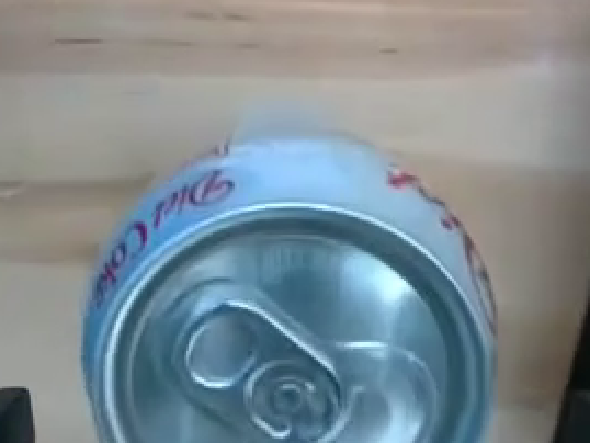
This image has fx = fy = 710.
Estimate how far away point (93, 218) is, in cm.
22.1
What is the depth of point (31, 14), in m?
0.202
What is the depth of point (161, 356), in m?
0.103
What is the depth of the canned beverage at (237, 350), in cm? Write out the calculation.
True span ≈ 5.8 cm
Edges: (84, 350), (494, 350)
Span in the image = 494 - 84 = 410 px
Depth = focal length · true span / span in the image = 710 · 5.8 / 410 = 10.0 cm
